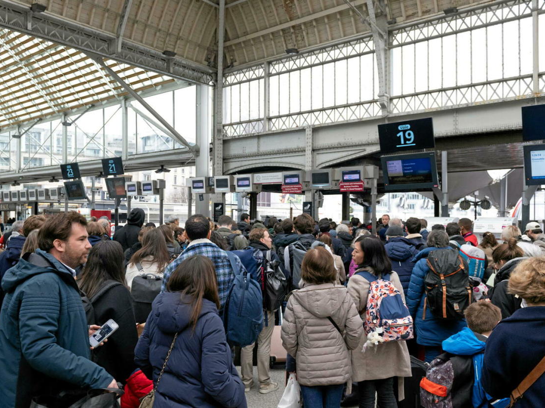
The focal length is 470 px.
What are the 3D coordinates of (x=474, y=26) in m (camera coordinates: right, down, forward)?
(7.38, -6.51, 17.18)

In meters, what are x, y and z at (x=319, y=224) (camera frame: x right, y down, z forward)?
(0.75, 0.33, 7.45)

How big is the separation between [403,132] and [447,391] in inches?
457

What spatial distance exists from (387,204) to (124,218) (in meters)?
51.0

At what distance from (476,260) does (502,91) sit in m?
13.1

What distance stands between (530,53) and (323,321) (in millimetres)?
16483

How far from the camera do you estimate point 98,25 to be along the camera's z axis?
19352 mm

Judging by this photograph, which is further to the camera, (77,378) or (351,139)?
(351,139)

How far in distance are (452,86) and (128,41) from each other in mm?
13611

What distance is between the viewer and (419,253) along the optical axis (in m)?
4.49

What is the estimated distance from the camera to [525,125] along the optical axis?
10369mm

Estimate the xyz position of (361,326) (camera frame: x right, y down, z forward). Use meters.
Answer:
(0.61, 0.84, 3.23)

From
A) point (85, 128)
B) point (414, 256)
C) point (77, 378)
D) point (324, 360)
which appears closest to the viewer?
point (77, 378)

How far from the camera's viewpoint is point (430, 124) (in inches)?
502

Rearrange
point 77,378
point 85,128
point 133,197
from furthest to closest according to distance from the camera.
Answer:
point 133,197
point 85,128
point 77,378

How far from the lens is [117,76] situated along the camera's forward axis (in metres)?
20.2

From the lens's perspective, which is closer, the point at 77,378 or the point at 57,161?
the point at 77,378

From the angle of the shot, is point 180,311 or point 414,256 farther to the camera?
point 414,256

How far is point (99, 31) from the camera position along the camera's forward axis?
19.0m

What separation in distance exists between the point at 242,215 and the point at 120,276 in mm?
10662

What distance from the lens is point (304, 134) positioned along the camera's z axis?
21.2 metres

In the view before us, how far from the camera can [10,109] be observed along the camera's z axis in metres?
34.6

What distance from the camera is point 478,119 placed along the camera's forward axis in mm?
16430
